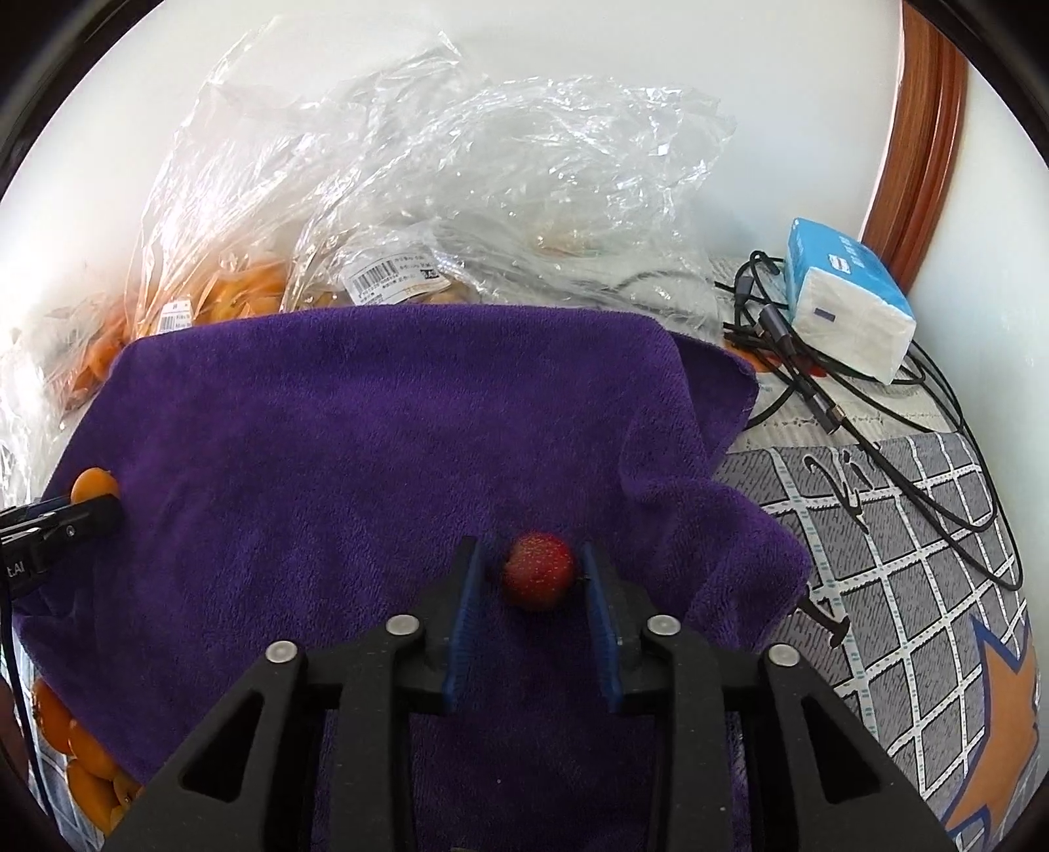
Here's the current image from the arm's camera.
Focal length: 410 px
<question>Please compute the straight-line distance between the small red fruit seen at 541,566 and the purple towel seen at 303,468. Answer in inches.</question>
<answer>It comes to 4.3 inches.</answer>
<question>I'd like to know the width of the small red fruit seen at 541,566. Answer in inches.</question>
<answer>My estimate is 0.8 inches.</answer>
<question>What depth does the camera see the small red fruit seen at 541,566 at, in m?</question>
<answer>Its depth is about 0.111 meters.</answer>
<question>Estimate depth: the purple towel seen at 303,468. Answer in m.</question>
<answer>Approximately 0.151 meters.</answer>
